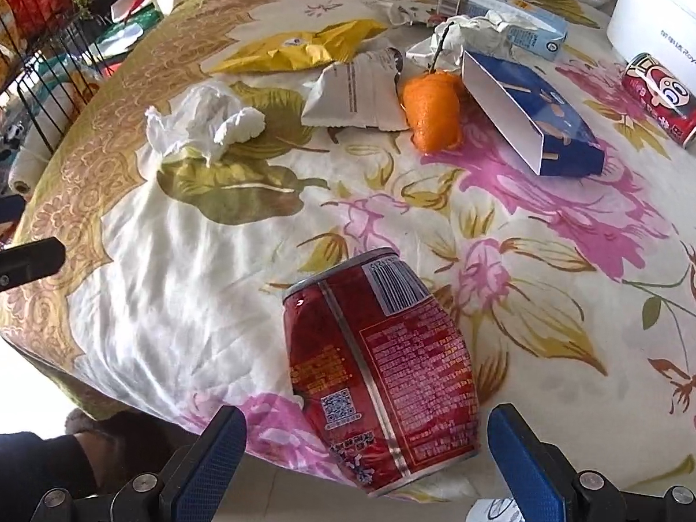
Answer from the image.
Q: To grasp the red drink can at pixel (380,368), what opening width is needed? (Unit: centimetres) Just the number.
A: 6.3
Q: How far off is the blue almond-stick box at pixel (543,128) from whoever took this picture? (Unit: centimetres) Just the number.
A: 15.5
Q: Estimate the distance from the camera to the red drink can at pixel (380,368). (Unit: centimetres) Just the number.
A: 12.6
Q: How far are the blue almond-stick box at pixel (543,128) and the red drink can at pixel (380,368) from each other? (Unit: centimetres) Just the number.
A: 15.2
